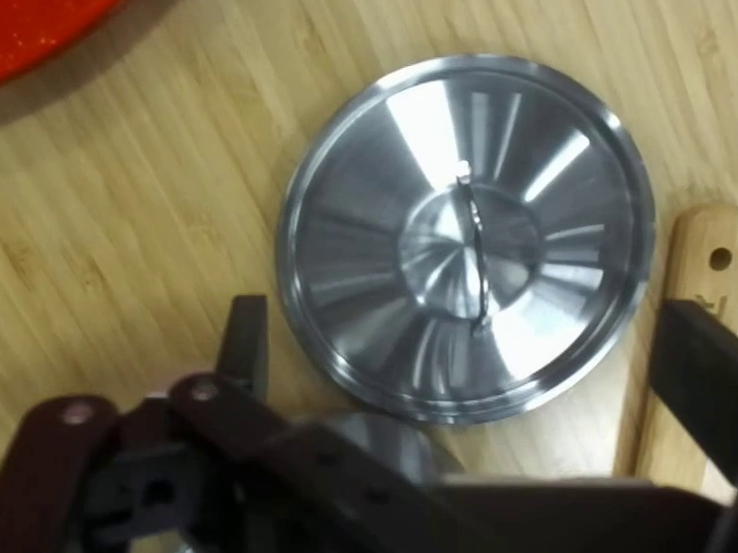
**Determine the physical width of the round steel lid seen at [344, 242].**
Something like 12.2 centimeters.

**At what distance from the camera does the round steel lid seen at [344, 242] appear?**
Looks like 22.7 centimeters.

